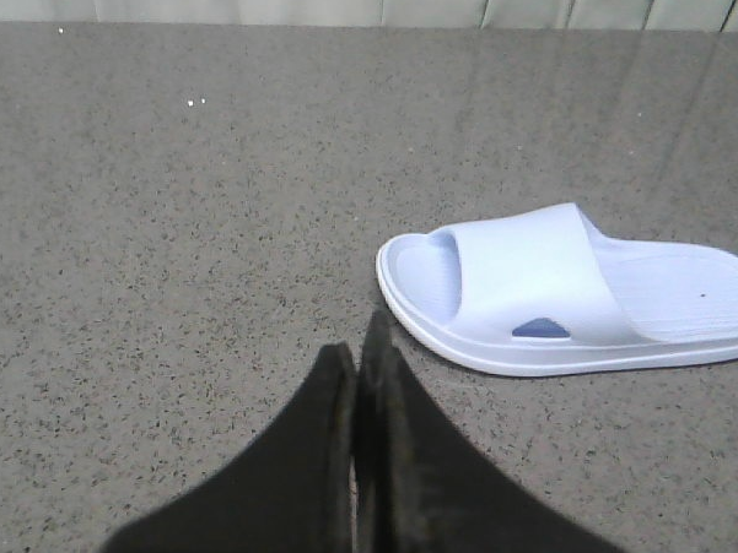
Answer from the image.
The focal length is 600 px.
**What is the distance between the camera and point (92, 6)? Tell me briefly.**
65 cm.

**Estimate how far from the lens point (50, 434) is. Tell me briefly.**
I'd say 31 cm.

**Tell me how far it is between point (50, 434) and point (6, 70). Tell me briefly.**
I'd say 43 cm.

